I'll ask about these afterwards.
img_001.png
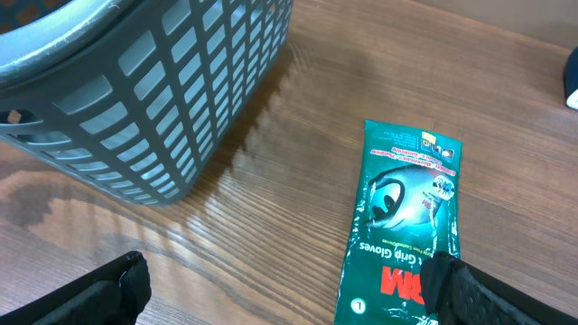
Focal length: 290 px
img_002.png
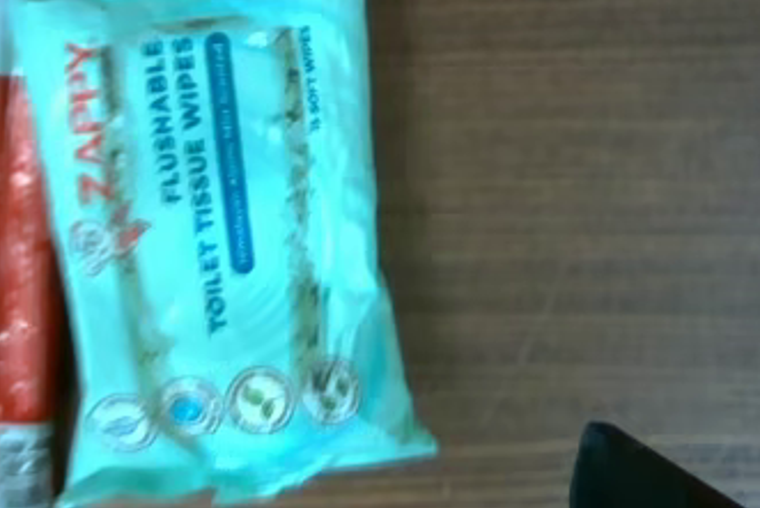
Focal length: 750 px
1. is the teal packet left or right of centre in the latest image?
left
